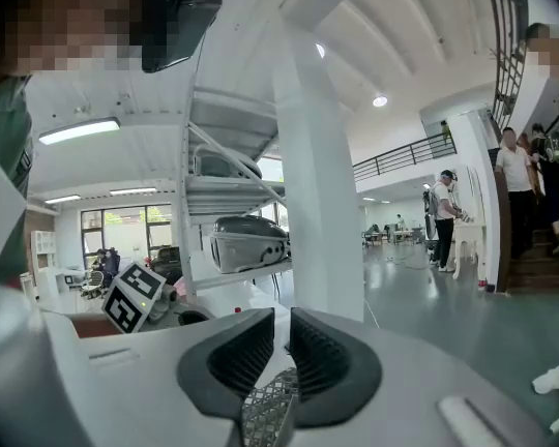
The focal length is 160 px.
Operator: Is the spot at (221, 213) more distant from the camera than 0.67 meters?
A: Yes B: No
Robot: A
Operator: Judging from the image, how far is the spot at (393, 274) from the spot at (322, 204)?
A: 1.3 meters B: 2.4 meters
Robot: B
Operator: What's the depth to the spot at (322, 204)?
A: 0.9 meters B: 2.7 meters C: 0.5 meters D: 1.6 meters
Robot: C
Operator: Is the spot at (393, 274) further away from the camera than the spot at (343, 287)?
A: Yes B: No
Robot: A
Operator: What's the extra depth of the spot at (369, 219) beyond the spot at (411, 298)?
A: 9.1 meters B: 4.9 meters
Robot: B
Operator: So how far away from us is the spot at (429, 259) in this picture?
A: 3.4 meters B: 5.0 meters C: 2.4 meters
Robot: C
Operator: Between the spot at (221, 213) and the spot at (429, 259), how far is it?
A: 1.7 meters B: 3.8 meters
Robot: B
